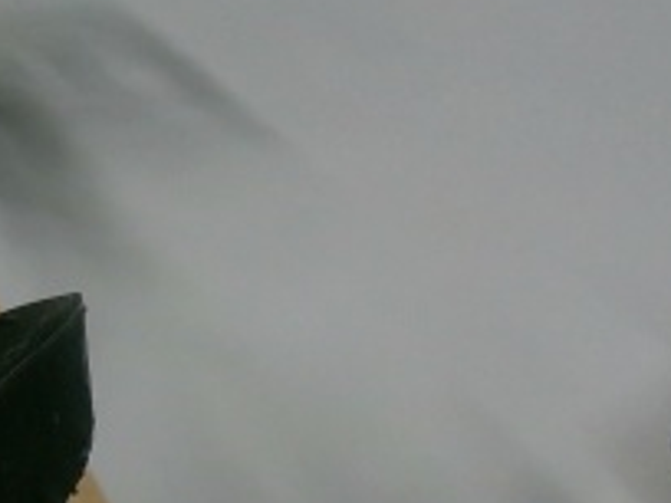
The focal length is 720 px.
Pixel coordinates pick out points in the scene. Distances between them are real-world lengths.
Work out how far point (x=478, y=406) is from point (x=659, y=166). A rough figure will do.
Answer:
7in
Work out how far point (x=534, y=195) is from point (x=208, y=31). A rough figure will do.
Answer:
9in
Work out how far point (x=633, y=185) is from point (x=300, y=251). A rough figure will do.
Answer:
6in
